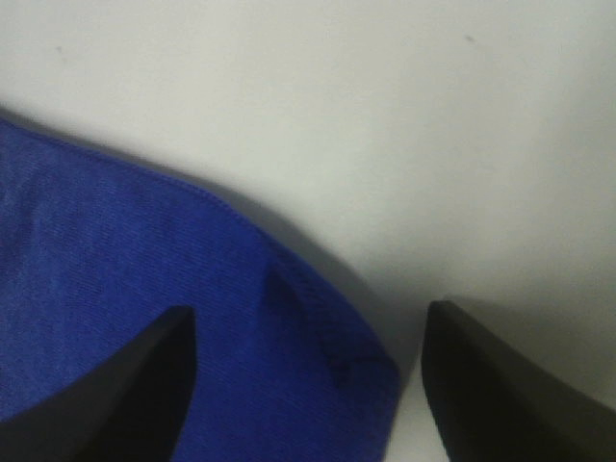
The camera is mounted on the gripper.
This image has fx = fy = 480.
the surface at column 42, row 321 depth (from camera) (cm) ... 17.9
the surface at column 41, row 265 depth (from camera) (cm) ... 17.5
the surface at column 615, row 275 depth (from camera) (cm) ... 10.7
the surface at column 475, row 289 depth (from camera) (cm) ... 11.9
the surface at column 220, row 351 depth (from camera) (cm) ... 14.7
the surface at column 251, row 401 depth (from camera) (cm) ... 14.4
lens-to-surface at column 188, row 129 distance (cm) ... 14.6
straight-line distance the surface at column 615, row 275 to the surface at column 475, row 289 (cm) ... 2.9
